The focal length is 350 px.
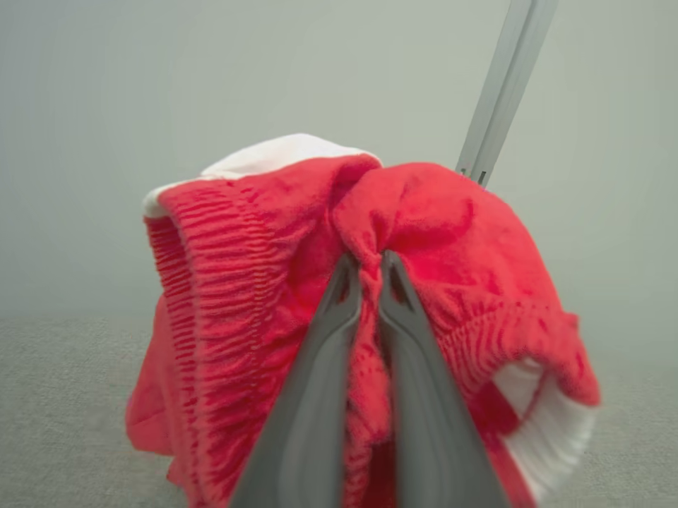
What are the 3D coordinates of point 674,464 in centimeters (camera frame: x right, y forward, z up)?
(31.7, 29.9, -20.1)

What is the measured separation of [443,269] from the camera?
10.6cm

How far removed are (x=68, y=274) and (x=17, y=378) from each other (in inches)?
17.92

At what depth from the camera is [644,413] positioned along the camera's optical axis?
0.359 m

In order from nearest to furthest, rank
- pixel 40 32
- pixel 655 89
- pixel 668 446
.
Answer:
pixel 668 446 → pixel 40 32 → pixel 655 89

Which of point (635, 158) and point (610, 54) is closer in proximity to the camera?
point (610, 54)

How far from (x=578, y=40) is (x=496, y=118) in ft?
0.539

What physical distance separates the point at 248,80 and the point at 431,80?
273mm

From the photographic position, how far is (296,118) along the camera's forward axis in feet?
1.732

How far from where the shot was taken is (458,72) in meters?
0.504

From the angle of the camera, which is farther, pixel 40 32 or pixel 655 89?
pixel 655 89

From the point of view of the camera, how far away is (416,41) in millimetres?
482

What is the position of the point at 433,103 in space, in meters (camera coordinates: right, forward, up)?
(0.149, 0.524, 0.237)

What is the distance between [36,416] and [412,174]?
0.990 feet

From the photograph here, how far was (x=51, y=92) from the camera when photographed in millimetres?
497

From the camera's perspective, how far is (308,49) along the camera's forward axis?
1.585ft

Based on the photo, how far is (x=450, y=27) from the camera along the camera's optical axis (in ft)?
1.557

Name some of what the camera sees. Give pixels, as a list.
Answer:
- red cloth (400,219)
